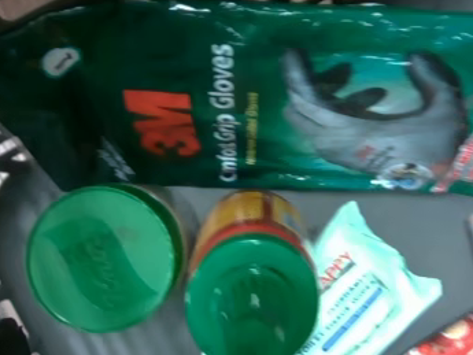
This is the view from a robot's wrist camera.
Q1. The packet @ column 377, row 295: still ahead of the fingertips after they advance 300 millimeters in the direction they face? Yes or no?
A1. no

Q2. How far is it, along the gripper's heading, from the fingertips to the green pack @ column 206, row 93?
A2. 119 millimeters

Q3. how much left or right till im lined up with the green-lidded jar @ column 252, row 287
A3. left: 8 millimeters

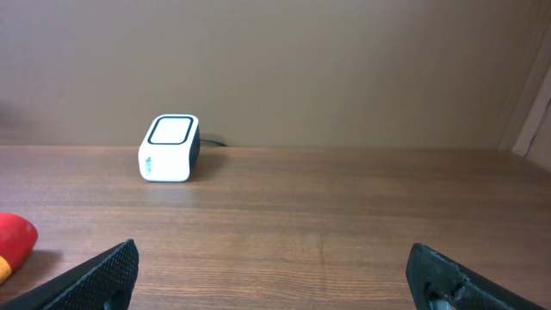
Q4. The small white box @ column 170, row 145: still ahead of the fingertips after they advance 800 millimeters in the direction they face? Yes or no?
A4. no

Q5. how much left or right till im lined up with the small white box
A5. left: 181 millimeters

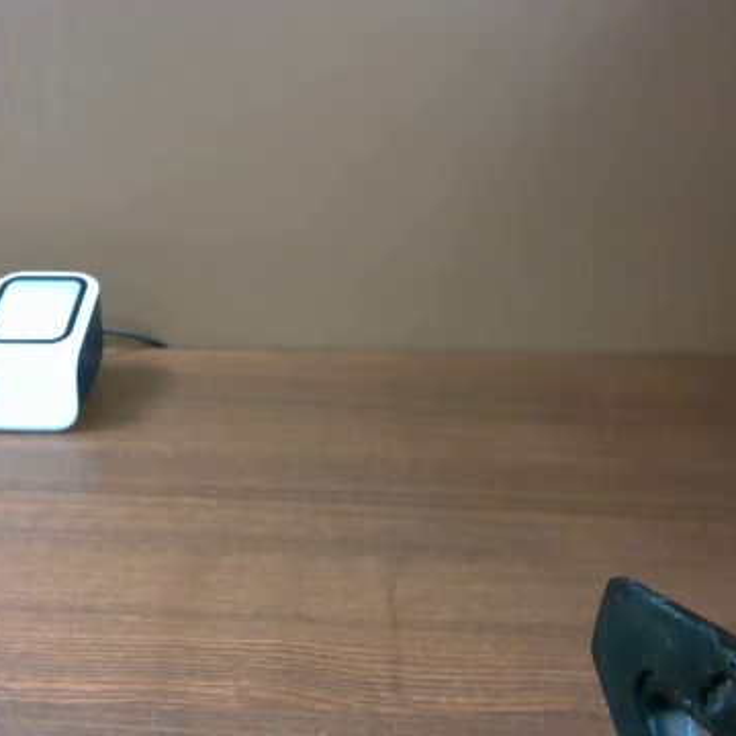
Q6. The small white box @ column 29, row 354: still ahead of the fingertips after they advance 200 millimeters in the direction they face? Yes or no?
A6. yes

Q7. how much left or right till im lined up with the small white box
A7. left: 182 millimeters

